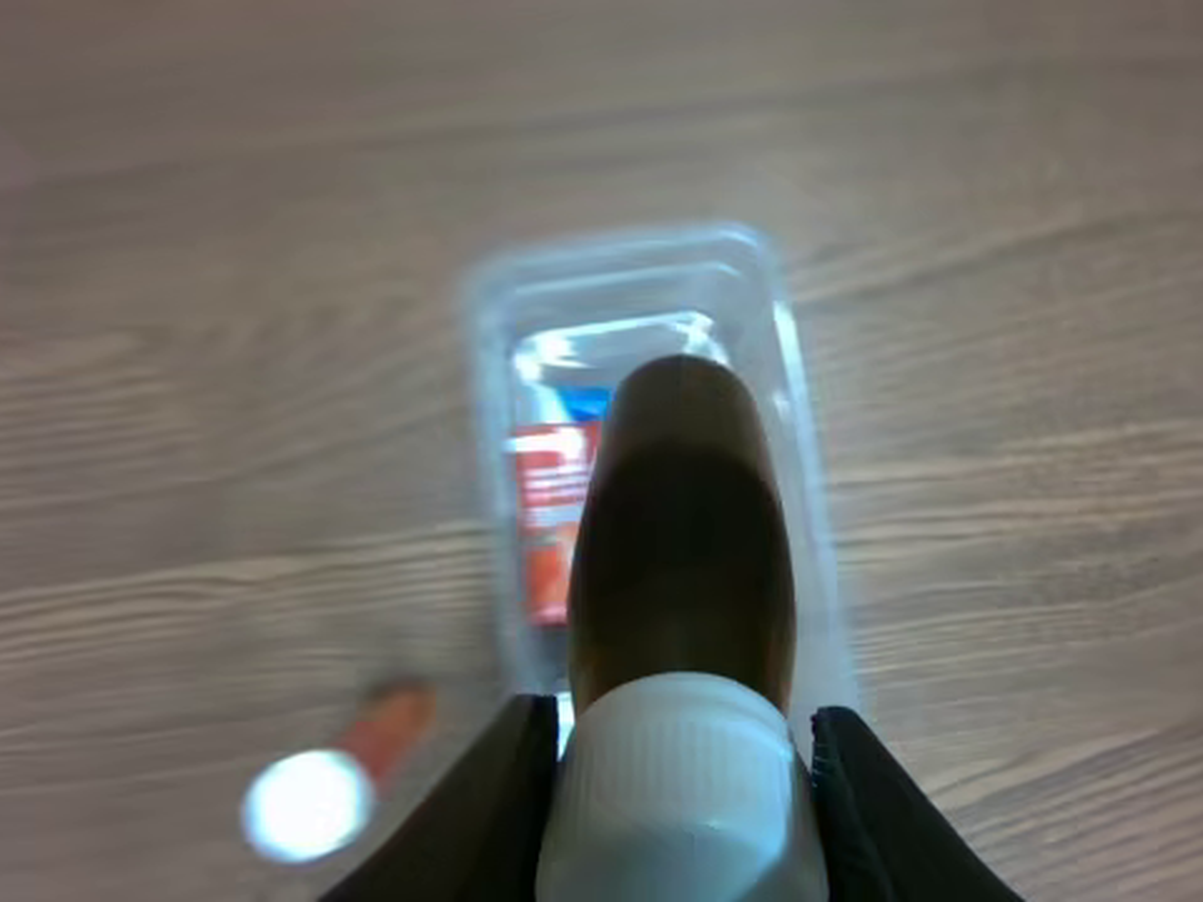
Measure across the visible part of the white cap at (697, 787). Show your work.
True size ≈ 2.4 cm
Edges: (557, 787), (808, 787)
Size in the image = 808 - 557 = 251 px
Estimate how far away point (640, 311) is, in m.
0.435
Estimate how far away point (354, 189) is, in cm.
42.8
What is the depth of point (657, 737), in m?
0.078
